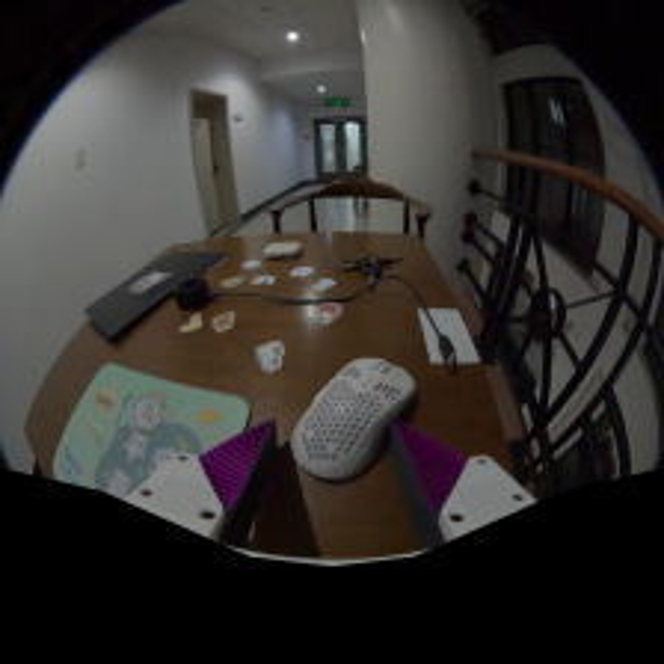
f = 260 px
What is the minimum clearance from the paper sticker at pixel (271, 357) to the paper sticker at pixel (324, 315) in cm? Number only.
5.4

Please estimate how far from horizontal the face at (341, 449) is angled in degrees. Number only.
34

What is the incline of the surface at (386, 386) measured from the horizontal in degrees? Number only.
24

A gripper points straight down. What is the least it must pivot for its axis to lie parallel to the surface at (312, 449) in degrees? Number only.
55

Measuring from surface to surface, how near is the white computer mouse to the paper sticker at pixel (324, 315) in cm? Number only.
11.0

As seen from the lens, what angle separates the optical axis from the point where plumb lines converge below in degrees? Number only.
50

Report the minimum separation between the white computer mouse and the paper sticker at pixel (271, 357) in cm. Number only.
7.6

